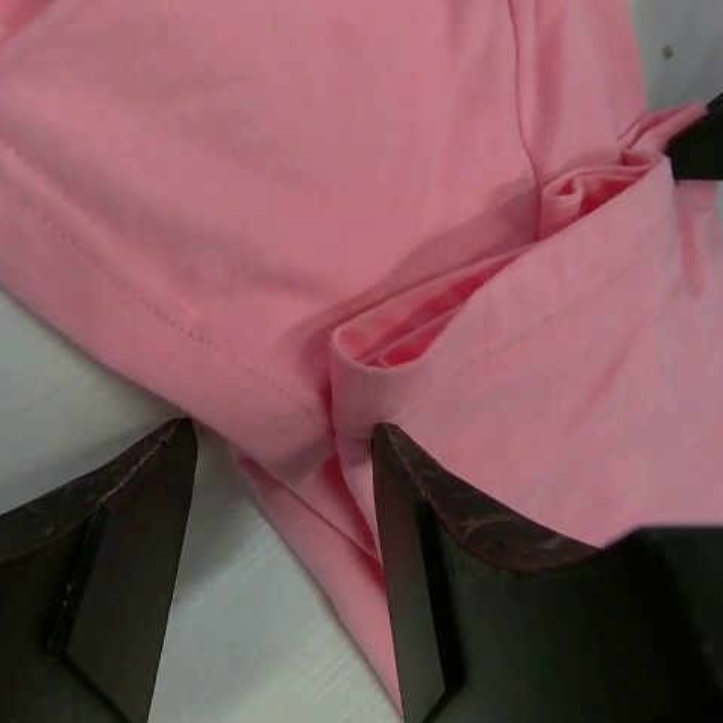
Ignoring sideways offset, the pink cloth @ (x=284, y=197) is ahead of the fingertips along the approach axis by 0.045 m.
